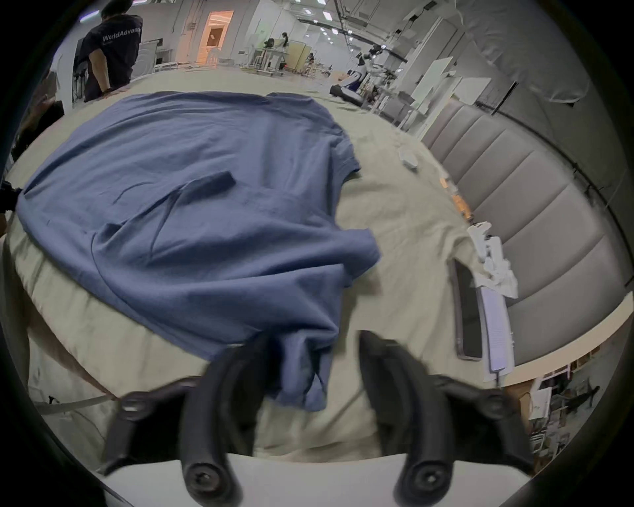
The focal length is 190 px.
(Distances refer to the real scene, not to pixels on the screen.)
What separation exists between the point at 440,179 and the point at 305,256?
2.054 ft

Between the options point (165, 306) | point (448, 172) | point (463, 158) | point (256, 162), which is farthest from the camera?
point (448, 172)

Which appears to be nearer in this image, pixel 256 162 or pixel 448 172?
pixel 256 162

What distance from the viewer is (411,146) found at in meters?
0.614

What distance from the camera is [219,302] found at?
105 mm

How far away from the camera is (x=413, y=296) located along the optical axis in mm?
190

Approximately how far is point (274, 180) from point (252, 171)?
29 mm

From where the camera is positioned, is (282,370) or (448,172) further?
(448,172)

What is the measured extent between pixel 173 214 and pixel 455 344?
1.109 ft

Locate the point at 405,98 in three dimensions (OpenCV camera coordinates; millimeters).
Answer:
(1638, -2862, 2417)

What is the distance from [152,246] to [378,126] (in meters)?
0.785

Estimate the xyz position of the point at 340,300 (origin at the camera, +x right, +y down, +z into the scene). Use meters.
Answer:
(0.017, 0.035, 0.136)

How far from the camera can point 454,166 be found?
566 mm

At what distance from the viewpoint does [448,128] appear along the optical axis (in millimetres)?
598

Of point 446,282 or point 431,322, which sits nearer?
point 431,322

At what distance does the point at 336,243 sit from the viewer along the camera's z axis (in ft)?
0.479

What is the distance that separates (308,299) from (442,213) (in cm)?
39.4

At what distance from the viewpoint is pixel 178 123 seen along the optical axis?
204mm

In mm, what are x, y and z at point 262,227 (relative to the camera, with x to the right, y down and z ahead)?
(-40, -19, 131)

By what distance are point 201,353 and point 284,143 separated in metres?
0.289

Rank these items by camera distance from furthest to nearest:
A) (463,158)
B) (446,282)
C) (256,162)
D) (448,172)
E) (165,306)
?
(448,172) → (463,158) → (446,282) → (256,162) → (165,306)

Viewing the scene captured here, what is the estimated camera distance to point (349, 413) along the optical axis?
4.11 inches

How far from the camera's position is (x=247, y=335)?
0.112m
